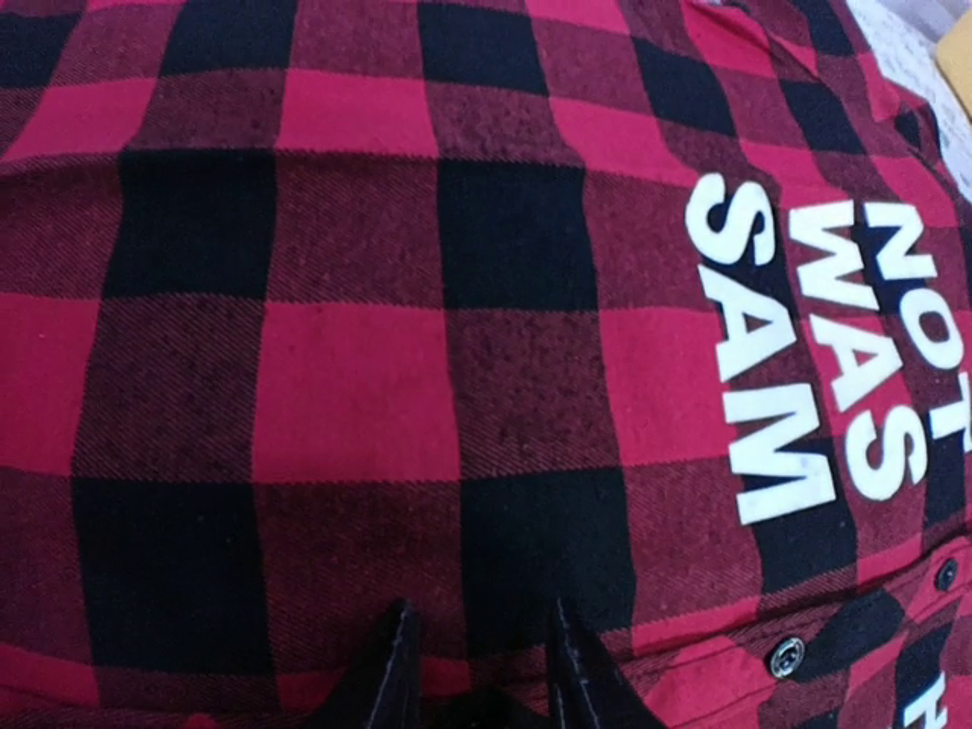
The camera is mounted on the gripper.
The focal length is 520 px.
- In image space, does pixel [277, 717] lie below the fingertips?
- Yes
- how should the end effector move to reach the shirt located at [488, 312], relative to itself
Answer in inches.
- Right by 0.0 inches; up by 1.9 inches; forward by 1.8 inches
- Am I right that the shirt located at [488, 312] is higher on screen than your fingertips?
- Yes
